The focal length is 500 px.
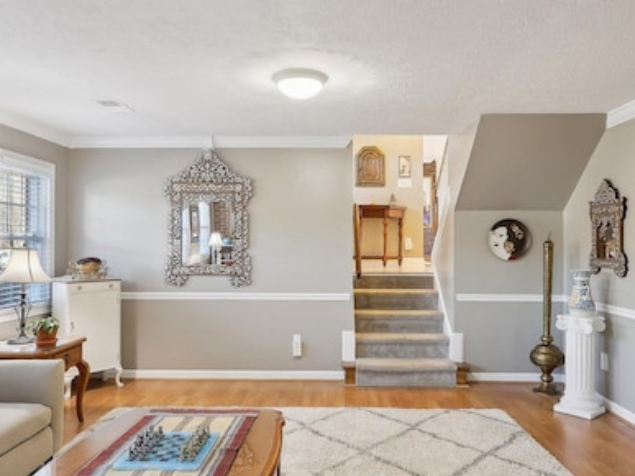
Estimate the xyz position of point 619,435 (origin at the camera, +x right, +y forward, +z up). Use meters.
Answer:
(2.10, 3.38, -1.38)

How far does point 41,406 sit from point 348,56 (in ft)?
8.47

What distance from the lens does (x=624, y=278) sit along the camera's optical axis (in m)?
3.72

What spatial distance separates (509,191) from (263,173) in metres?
2.34

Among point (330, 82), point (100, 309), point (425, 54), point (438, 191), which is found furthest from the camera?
point (438, 191)

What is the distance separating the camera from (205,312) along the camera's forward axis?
16.0ft

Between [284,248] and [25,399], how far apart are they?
2.57m

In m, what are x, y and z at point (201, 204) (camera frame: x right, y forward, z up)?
(-1.13, 4.90, 0.33)

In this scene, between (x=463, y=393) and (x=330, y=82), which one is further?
(x=463, y=393)

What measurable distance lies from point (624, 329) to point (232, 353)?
3396 millimetres

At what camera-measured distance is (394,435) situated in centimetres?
333

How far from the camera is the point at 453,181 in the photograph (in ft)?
16.1

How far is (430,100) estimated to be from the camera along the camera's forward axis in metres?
3.56

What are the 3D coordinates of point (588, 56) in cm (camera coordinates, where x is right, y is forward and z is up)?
(148, 269, 99)

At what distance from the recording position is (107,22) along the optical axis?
236 centimetres

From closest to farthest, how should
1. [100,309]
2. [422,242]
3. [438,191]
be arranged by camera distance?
[100,309], [438,191], [422,242]

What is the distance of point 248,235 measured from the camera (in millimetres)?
4890

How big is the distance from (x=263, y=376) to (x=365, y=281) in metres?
1.61

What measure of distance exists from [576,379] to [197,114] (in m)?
3.64

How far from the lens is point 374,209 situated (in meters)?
6.96

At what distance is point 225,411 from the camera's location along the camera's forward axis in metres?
2.37

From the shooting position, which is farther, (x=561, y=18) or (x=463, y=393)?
(x=463, y=393)
